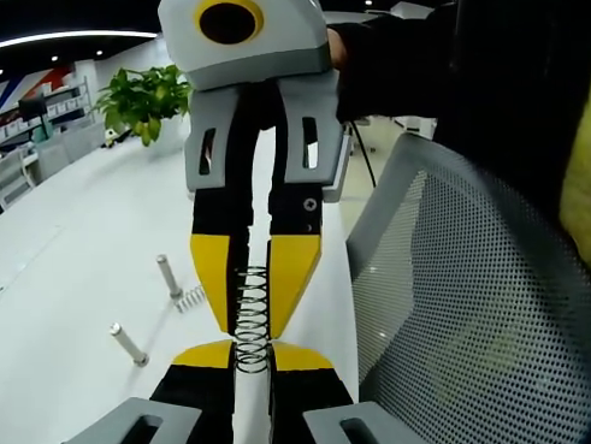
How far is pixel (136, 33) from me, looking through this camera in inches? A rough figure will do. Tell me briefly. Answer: 145 inches.
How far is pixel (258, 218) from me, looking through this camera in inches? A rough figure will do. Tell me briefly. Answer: 16 inches.
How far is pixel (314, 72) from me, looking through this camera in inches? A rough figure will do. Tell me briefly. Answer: 5 inches.
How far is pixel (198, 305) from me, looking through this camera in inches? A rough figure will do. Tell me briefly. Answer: 10 inches.
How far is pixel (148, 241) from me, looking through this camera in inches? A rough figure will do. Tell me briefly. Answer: 14 inches.
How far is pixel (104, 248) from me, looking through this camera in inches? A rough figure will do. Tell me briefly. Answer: 13 inches.
